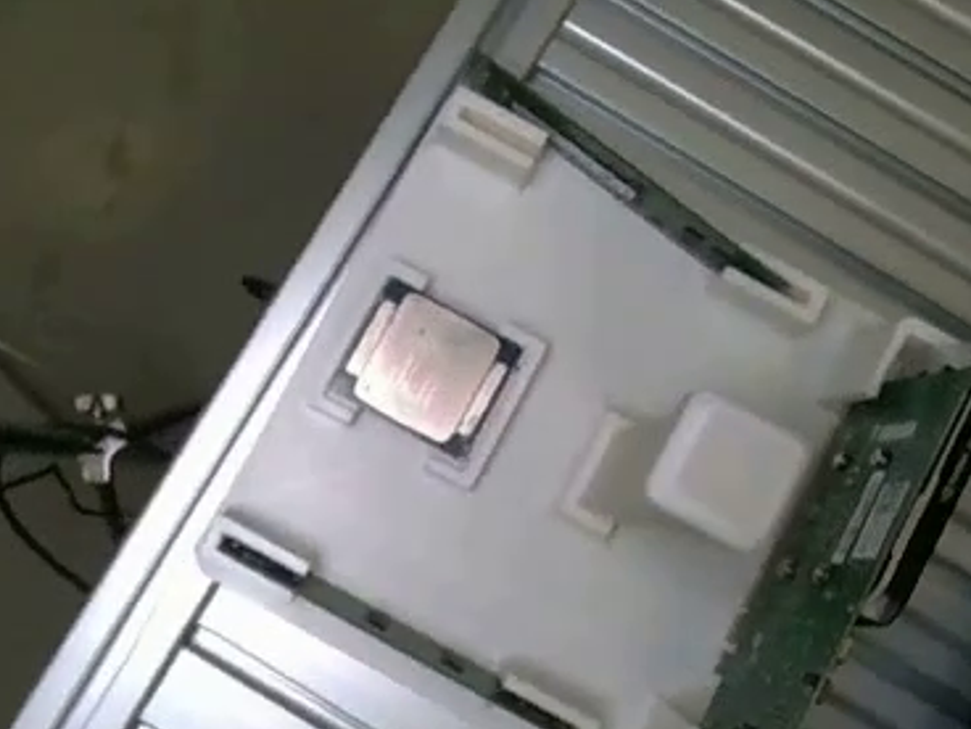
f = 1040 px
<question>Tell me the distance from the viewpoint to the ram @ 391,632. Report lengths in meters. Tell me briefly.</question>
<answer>The ram @ 391,632 sits 0.35 m from the camera.</answer>
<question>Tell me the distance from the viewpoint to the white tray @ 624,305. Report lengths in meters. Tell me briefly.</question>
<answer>The white tray @ 624,305 sits 0.37 m from the camera.</answer>
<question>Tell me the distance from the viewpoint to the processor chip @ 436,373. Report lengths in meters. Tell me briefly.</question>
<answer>The processor chip @ 436,373 sits 0.36 m from the camera.</answer>
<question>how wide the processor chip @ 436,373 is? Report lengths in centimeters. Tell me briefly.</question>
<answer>The physical width of the processor chip @ 436,373 comes out to 5 cm.</answer>
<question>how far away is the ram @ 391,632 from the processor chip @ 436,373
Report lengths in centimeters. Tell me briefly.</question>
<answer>As the crow flies, the processor chip @ 436,373 to the ram @ 391,632 is 9 cm.</answer>
